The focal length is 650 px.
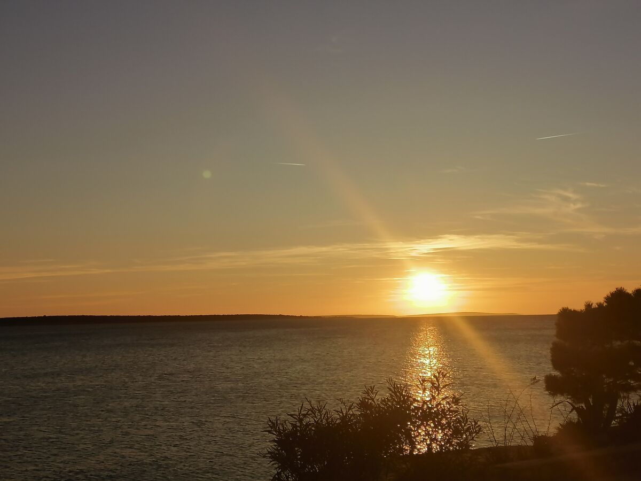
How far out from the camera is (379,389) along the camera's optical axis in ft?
211

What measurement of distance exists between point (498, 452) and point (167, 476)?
17.7m

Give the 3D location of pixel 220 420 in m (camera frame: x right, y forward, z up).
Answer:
(-7.54, 48.91, -13.54)

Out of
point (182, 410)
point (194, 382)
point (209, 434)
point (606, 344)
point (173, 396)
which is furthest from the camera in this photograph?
point (194, 382)

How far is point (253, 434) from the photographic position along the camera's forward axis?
139 feet

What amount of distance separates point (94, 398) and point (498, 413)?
40.0 m

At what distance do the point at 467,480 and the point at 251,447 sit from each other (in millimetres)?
22683

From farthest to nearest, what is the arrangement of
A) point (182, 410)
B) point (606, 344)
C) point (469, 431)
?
1. point (182, 410)
2. point (606, 344)
3. point (469, 431)

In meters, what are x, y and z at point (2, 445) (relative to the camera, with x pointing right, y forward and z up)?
(-20.02, 40.88, -12.93)

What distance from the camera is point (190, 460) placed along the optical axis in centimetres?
3559

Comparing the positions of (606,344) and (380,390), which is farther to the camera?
(380,390)

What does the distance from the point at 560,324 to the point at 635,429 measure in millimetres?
4833

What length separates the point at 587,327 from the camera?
26.3 meters

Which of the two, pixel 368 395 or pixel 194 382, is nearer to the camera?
pixel 368 395

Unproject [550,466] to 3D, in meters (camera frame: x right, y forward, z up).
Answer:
(6.73, 18.97, -6.59)

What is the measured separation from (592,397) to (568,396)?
3.35ft

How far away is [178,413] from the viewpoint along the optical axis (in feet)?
175

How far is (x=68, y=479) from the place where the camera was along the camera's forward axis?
32.2m

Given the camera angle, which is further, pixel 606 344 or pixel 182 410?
pixel 182 410

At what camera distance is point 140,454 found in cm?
3800

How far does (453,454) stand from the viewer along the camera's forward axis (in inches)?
731

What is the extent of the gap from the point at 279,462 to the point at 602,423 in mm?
14807

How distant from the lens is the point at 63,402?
6212 cm
